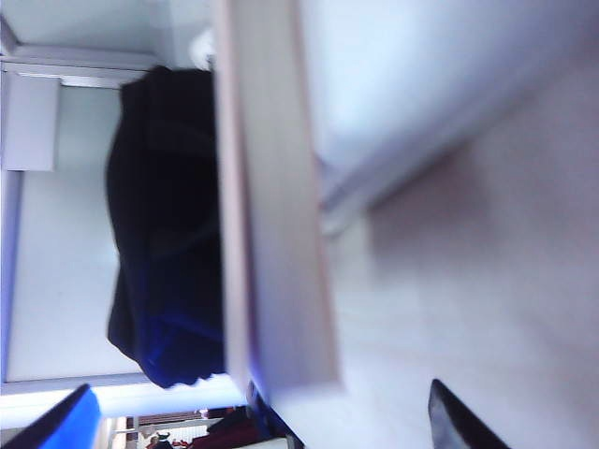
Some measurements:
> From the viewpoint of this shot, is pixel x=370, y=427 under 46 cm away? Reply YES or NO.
YES
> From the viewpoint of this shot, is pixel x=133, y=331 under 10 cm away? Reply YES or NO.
NO
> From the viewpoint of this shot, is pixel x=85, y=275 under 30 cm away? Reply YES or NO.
NO
